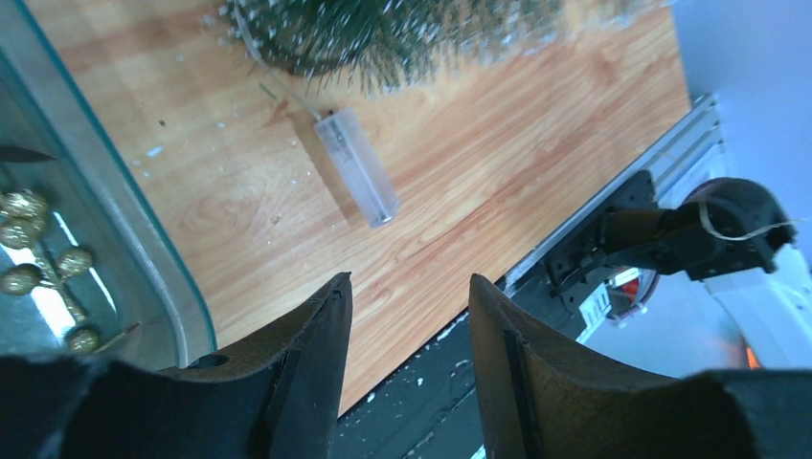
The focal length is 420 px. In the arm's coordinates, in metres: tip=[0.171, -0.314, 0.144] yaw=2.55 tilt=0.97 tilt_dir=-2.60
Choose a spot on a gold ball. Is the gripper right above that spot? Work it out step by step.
Gold ball: pixel (75, 262)
Going straight down, the gripper lands at: (292, 250)
Error right in the image ≈ -0.111 m
Error up in the image ≈ -0.001 m
Image right, in the arm's axes = (cos(yaw), sin(yaw)) = (cos(2.55), sin(2.55)) = (-0.830, 0.558)
Image up, in the arm's axes = (-sin(yaw), cos(yaw)) = (-0.558, -0.830)
Move = error right × image right + error up × image up = -0.111 × (-0.830, 0.558) + (-0.001) × (-0.558, -0.830) = (0.093, -0.061) m
New position = tip + move = (0.171, -0.314) + (0.093, -0.061) = (0.264, -0.375) m
Distance to move = √(0.093² + (-0.061)²) = 0.111 m
Lined up (within 0.02 m)? 0.111 ≥ 0.02, so no
